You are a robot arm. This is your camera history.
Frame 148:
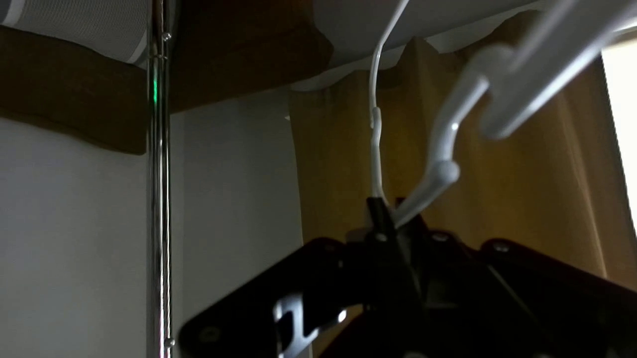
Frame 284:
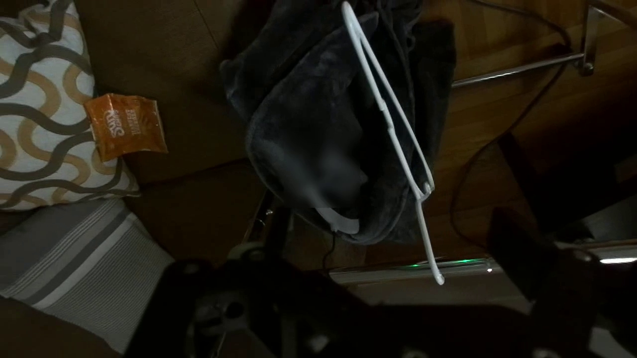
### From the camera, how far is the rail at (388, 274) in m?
Roughly 0.42 metres.

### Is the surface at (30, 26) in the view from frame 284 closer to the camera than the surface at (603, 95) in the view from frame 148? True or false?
True.

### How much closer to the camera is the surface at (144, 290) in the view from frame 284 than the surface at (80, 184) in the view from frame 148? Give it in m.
0.34 metres.

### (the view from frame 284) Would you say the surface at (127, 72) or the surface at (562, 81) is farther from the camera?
The surface at (562, 81).

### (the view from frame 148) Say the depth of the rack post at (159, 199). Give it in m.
Roughly 0.41 metres.

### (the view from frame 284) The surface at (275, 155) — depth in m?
Roughly 0.46 metres.

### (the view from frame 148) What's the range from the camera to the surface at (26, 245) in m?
Roughly 1.23 metres.

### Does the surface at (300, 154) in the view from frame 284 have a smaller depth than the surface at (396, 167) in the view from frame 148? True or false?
True.

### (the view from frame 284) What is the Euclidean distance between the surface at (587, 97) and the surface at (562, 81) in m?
Roughly 0.10 metres.

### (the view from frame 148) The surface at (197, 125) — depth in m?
Roughly 1.87 metres.

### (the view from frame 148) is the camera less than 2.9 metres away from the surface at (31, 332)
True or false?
True.

